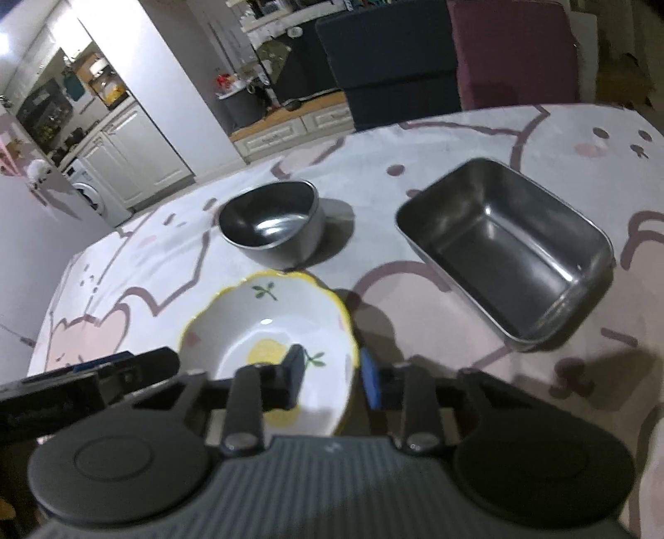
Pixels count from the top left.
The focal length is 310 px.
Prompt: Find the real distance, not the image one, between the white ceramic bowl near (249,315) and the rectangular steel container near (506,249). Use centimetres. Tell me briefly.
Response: Around 21 centimetres, point to point.

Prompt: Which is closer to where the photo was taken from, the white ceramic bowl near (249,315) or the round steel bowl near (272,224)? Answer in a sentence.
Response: The white ceramic bowl is nearer the lens.

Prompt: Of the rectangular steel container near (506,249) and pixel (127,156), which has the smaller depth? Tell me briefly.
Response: the rectangular steel container near (506,249)

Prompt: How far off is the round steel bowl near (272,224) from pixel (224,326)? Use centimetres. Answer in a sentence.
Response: It's about 12 centimetres.

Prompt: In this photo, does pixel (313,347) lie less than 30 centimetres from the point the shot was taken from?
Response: Yes.

